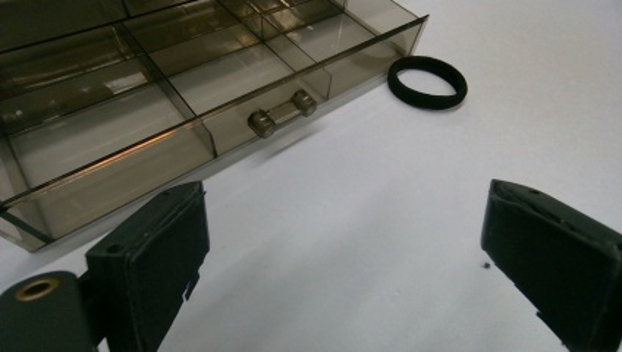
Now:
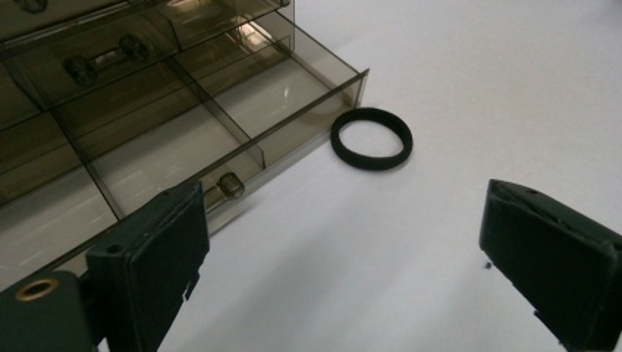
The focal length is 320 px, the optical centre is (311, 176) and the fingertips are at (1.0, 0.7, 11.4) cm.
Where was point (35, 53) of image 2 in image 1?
out of view
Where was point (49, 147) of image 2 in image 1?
[127, 59]
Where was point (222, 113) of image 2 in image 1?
[286, 48]
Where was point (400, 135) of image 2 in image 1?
[453, 84]
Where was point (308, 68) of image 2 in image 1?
[361, 22]
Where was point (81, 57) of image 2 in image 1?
out of view
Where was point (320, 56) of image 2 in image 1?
[379, 10]
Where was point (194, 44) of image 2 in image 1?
out of view
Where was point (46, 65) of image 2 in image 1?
out of view
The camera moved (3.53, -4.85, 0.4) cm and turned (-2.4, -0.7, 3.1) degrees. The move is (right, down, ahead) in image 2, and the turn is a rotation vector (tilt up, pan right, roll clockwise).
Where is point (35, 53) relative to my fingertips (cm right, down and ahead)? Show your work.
Match in image 1: out of view, so can't triangulate
Estimated depth ≈ 13.1 cm
Right of the camera = (x - centre x) * depth / focal length = (35 - 311) * 13.1 / 320 = -11.3 cm
Down from the camera = (y - centre y) * depth / focal length = (53 - 176) * 13.1 / 320 = -5.0 cm
Offset = (right, down, depth) - fingertips = (-11.3, -5.0, 13.1) - (1.0, 0.7, 11.4) = (-12.3, -5.7, 1.7) cm
Would the fingertips close on that exact spot? no
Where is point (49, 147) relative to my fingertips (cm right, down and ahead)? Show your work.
Match in image 1: (127, 59)
Lens distortion: small
With the camera's turn undone = (127, 59) rotated by (2.4, 0.7, -3.1) degrees = (123, 55)
Disparity in y = 55 - 147 = -92 px
Pixels from centre = 55 - 176 = -121 px
Depth = (focal length * move down - pixels from centre * move ahead) / disparity = (320 * (-4.85) - (-121) * 0.4) / (-92) = (-1552 - (-48.4)) / (-92) = -1503.6 / (-92) = 16.3 cm
Right of the camera ≈ -13.5 cm
Down from the camera ≈ -1.5 cm
Offset = (right, down, depth) - fingertips = (-13.5, -1.5, 16.3) - (1.0, 0.7, 11.4) = (-14.5, -2.2, 4.9) cm
Would the fingertips close on that exact spot? no
